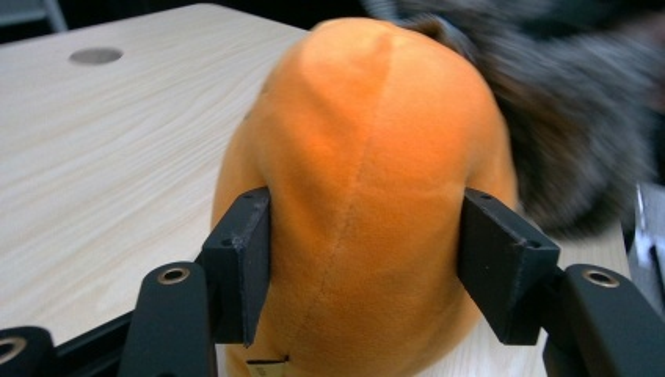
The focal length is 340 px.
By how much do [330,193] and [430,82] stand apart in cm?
3.9

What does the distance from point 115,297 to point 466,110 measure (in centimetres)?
18.2

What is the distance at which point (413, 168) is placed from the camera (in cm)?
8.1

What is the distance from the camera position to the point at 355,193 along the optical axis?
0.080m

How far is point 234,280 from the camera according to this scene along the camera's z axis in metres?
0.068

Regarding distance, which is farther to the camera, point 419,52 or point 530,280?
point 419,52

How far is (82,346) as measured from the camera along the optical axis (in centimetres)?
5.8

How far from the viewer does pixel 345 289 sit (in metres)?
0.082

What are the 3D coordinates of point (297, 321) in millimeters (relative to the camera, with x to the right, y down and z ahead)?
(-9, 33, 85)

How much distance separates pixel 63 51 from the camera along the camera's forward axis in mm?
374

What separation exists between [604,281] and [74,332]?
0.654 feet

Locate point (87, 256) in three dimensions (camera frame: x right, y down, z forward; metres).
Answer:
(-0.135, 0.037, 0.185)

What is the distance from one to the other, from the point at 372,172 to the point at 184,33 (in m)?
0.467

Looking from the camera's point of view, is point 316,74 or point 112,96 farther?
point 112,96

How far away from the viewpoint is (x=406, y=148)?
8.1 cm

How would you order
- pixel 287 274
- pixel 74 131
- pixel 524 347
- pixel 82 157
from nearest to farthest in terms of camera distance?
pixel 287 274, pixel 524 347, pixel 82 157, pixel 74 131

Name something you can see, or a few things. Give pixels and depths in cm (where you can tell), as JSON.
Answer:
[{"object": "orange plush ball", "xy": [369, 204], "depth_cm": 8.0}, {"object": "grey fuzzy cloth", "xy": [571, 118]}, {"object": "table", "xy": [102, 165], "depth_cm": 24.1}]

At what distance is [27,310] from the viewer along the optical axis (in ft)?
0.528
